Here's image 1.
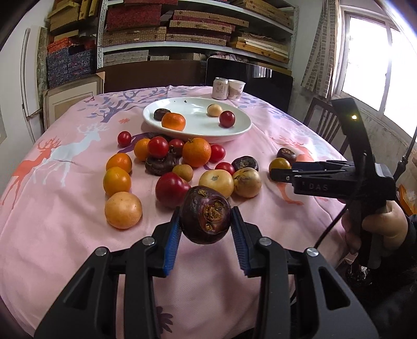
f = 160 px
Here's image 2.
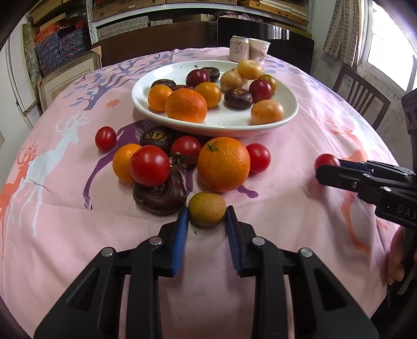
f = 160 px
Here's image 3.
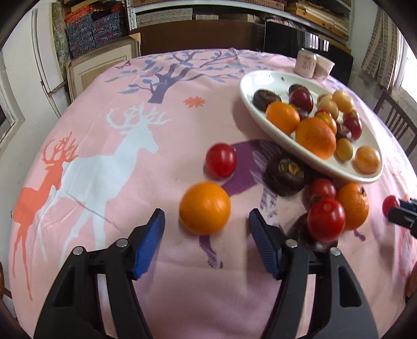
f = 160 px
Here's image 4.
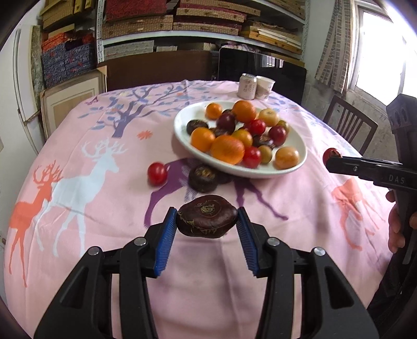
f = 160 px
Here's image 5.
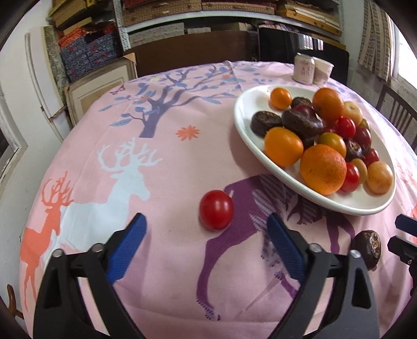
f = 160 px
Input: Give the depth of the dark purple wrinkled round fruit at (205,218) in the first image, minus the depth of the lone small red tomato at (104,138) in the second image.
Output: -5.6cm.
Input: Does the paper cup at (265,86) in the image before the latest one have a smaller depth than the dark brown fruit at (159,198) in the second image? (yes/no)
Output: No.
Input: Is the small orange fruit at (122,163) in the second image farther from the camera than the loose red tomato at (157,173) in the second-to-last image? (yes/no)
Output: No.
